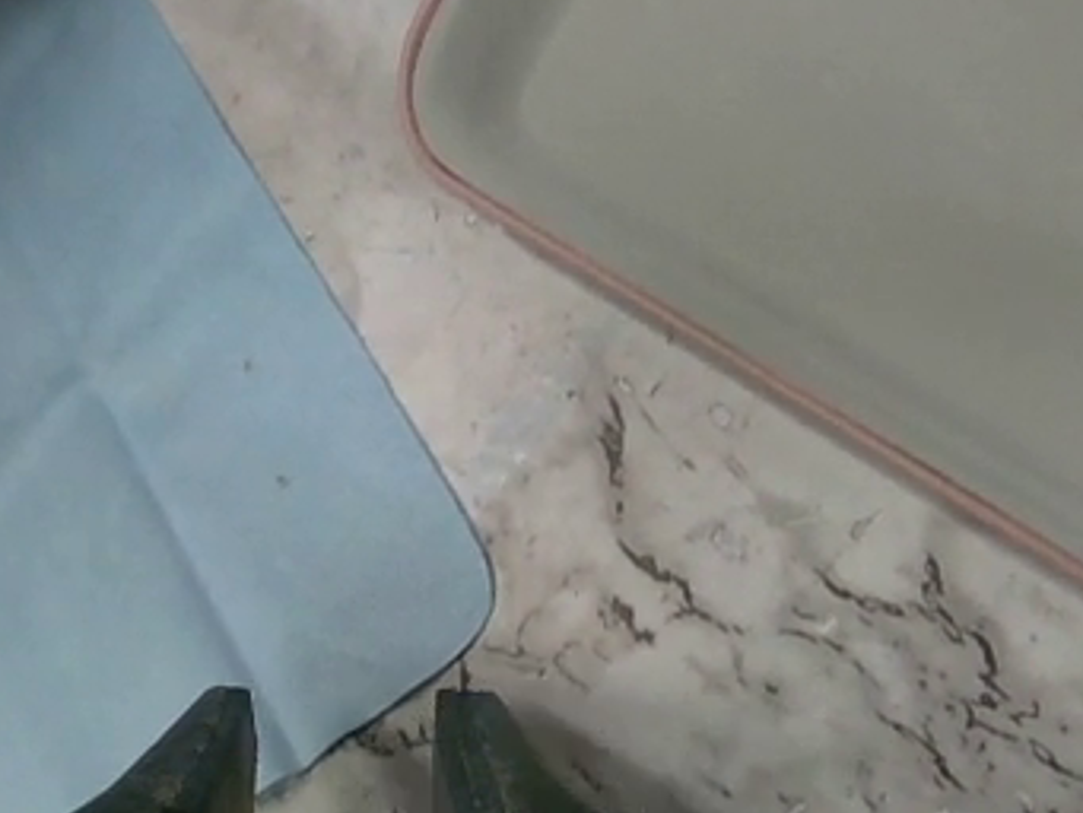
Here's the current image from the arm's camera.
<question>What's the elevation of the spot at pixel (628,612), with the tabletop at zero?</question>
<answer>Approx. 0.0 cm.</answer>
